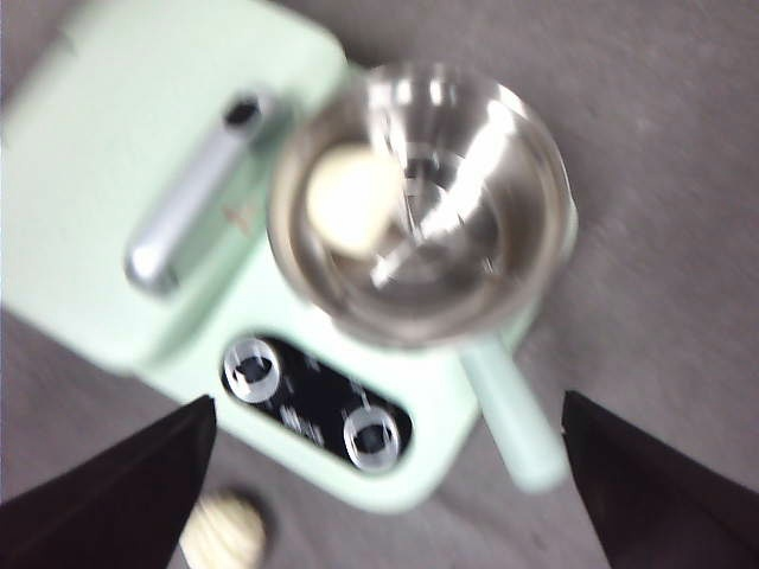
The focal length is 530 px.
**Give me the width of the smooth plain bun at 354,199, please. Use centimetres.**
About 4.9 centimetres.

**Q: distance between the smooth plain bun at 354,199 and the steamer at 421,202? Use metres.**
They're about 0.044 metres apart.

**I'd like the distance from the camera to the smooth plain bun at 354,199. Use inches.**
Roughly 11.5 inches from the viewpoint.

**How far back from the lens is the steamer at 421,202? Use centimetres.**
That's 31.2 centimetres.

